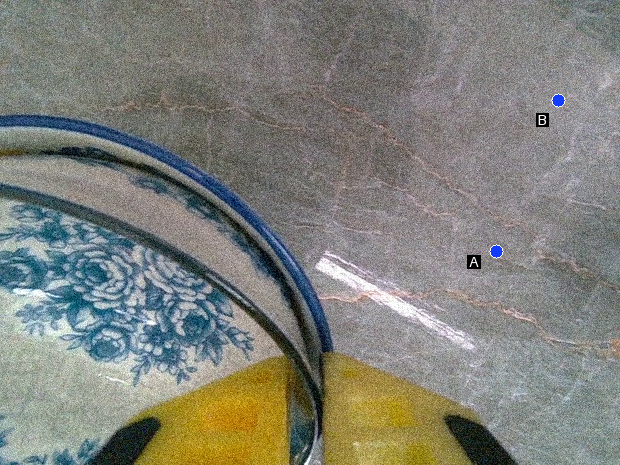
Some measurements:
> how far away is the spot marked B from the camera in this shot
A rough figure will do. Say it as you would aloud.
One hundred twelve millimetres.
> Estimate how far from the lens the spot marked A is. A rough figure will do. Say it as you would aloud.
One hundred thirty-seven millimetres.
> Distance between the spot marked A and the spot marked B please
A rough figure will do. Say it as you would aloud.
Fifty-three millimetres.
